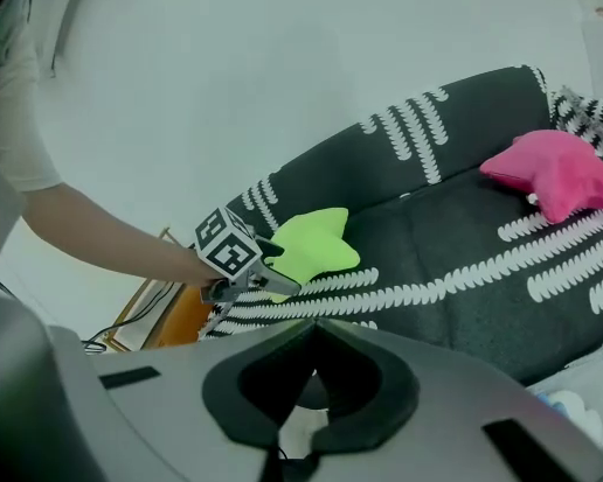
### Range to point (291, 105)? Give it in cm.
60.0 cm.

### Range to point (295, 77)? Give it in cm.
53.2 cm.

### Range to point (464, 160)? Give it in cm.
37.8 cm.

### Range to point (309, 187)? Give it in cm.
60.0 cm.

